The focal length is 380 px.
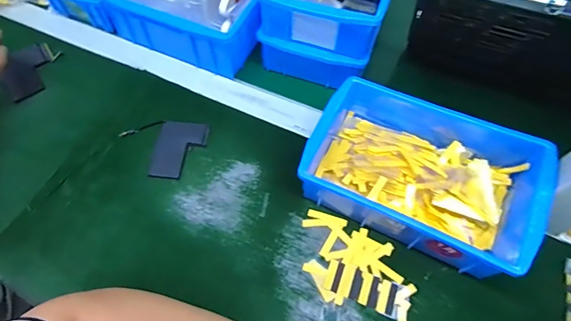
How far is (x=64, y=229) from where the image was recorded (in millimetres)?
383

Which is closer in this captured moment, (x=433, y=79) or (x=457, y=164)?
(x=457, y=164)

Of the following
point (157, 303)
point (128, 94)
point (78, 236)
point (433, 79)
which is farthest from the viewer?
point (433, 79)

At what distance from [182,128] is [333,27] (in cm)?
20.7

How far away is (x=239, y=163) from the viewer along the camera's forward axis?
0.434 m

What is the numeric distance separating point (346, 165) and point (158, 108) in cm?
24.4

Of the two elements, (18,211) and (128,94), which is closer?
(18,211)

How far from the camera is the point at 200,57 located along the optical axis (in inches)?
18.92

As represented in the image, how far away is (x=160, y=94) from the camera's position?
474 mm

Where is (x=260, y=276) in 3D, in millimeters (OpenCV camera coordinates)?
(-26, 115, 374)

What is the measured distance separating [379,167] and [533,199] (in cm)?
12.8

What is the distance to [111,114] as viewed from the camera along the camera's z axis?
18.01 inches

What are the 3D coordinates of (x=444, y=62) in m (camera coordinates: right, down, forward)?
(0.190, -0.121, 0.490)

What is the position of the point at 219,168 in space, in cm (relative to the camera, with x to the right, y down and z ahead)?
(-7.7, 0.9, 43.0)

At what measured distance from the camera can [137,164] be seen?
1.383ft

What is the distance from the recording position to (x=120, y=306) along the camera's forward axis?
0.283m

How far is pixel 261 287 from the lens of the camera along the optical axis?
14.53 inches

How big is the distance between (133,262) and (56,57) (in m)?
0.335

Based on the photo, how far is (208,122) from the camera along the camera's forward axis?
1.494 feet

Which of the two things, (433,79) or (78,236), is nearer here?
(78,236)

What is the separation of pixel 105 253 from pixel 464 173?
1.250 ft

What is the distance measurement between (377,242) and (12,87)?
501 mm

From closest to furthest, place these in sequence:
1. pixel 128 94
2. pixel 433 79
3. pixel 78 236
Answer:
pixel 78 236 < pixel 128 94 < pixel 433 79
